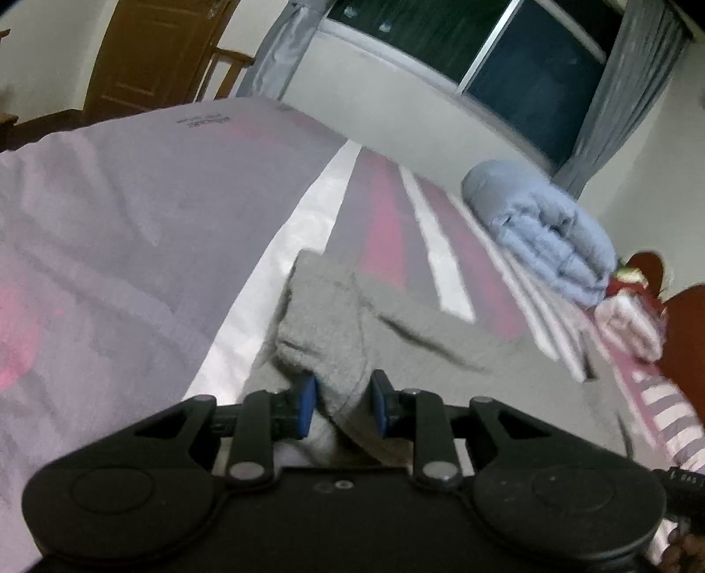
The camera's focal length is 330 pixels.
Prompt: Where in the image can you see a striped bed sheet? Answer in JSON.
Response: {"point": [132, 229]}

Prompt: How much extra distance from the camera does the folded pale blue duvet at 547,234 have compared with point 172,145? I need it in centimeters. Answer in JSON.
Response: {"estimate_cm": 47.9}

